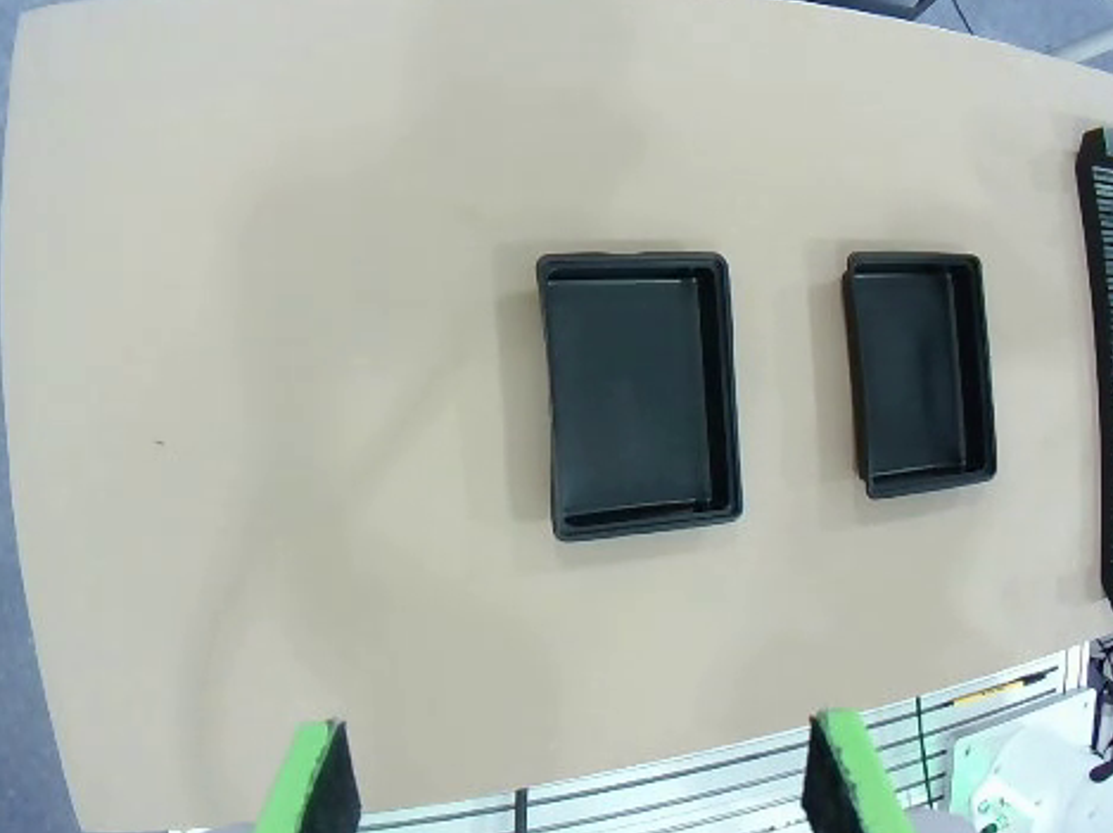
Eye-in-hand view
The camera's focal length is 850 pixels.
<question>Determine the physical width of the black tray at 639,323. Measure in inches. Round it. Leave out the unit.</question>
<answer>5</answer>
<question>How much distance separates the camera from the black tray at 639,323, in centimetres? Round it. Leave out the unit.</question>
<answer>60</answer>
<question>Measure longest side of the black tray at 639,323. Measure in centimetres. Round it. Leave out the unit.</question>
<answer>19</answer>
